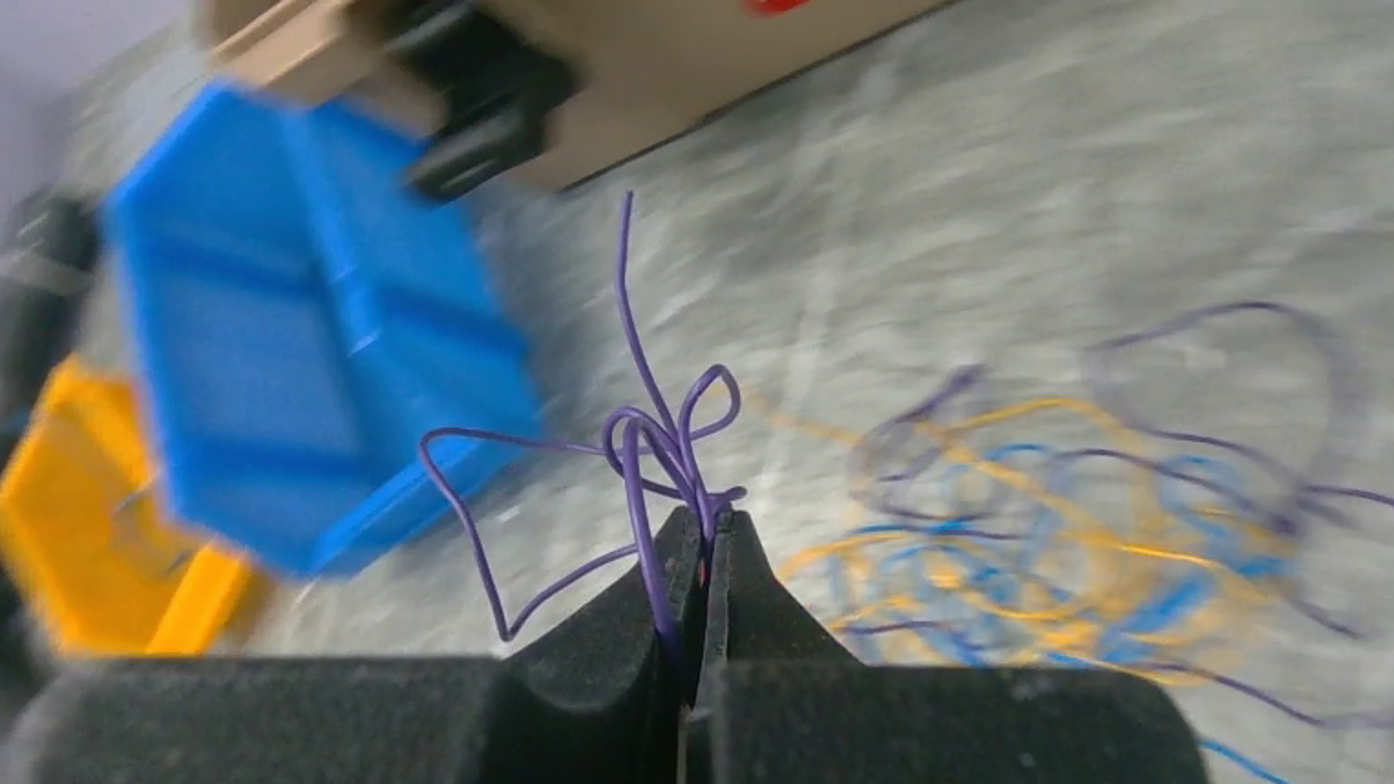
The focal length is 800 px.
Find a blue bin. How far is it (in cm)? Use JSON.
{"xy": [326, 340], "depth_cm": 50.2}
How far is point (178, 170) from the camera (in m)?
0.428
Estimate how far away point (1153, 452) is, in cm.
29.2
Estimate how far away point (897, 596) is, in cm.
32.5
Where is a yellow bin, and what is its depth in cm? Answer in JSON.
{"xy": [132, 587], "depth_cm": 50.6}
